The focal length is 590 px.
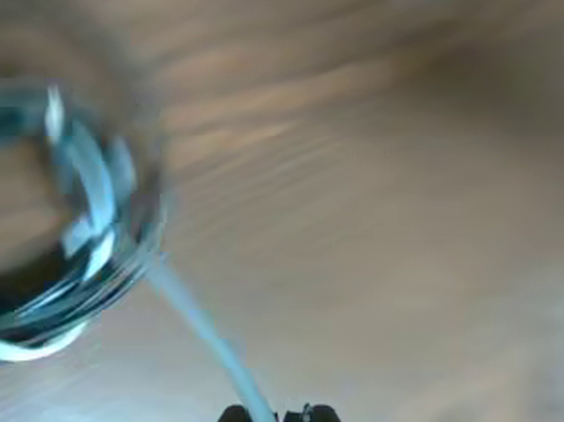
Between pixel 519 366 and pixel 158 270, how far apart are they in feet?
0.739

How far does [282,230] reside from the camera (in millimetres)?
300

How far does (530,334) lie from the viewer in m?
0.358

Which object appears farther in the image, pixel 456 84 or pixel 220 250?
pixel 456 84

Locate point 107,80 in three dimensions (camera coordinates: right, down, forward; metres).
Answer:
(-0.081, -0.060, 0.274)

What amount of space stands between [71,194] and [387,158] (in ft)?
0.556

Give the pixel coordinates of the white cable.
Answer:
(213,345)

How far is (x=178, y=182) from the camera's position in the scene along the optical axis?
0.281 metres

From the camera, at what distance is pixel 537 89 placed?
15.30 inches

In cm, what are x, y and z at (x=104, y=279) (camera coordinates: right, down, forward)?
(-7.9, 3.1, 26.1)

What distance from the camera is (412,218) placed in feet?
1.095

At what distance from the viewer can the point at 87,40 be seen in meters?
0.273

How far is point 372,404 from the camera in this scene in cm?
30.7

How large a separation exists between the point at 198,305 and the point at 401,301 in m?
0.115

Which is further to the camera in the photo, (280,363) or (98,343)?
(280,363)

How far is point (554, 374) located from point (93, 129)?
0.999ft

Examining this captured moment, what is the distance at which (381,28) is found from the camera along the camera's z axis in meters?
0.343

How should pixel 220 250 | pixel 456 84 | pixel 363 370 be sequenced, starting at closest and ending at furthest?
pixel 220 250
pixel 363 370
pixel 456 84
